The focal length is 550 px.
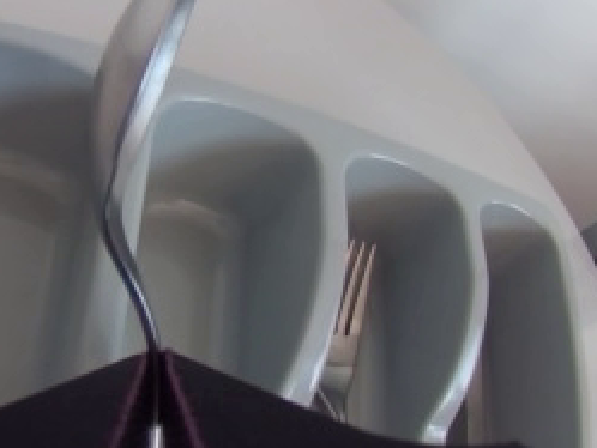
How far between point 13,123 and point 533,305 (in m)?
0.228

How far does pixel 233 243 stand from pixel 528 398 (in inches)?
5.81

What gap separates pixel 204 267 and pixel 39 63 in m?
0.096

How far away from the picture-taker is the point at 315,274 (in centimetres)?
16.4

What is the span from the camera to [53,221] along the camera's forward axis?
180 millimetres

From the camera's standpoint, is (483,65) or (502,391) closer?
(502,391)

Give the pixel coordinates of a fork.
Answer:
(348,310)

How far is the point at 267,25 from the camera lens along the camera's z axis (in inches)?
11.84

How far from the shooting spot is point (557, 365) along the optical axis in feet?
0.706

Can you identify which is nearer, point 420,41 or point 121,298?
point 121,298

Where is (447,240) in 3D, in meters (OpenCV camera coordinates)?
(0.057, 0.006, 0.204)

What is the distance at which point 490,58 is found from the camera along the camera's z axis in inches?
20.36

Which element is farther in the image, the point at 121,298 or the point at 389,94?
the point at 389,94

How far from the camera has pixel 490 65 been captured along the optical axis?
525 mm

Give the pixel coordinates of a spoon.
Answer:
(137, 80)

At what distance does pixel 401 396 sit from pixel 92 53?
0.162 metres

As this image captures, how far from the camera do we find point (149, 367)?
9.2cm

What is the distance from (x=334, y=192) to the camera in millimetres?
174

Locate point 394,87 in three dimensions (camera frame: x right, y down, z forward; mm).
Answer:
(63, -84, 332)
